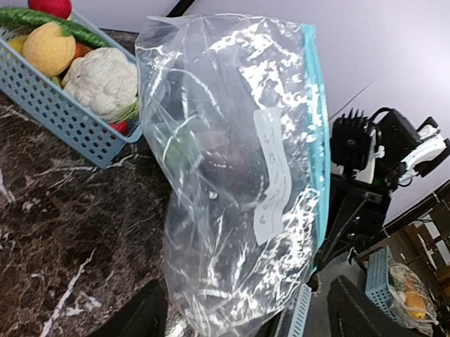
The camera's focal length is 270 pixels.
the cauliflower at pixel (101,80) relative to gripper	17.6 centimetres left, 5.0 centimetres up and 23.5 centimetres forward
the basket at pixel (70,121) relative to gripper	23.3 centimetres left, 0.1 centimetres up and 23.0 centimetres forward
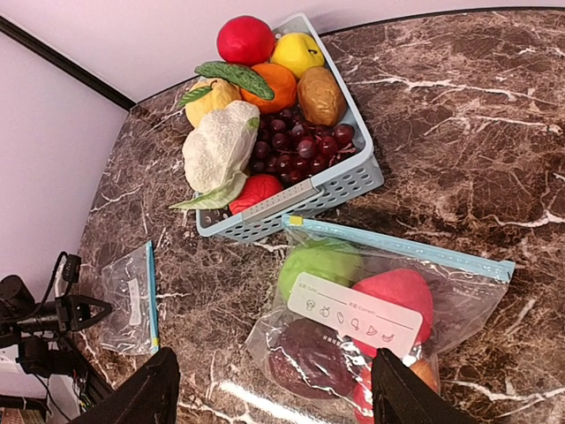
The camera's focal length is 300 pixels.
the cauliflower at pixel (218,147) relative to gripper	5.5 centimetres left, 2.0 centimetres up and 22.3 centimetres forward
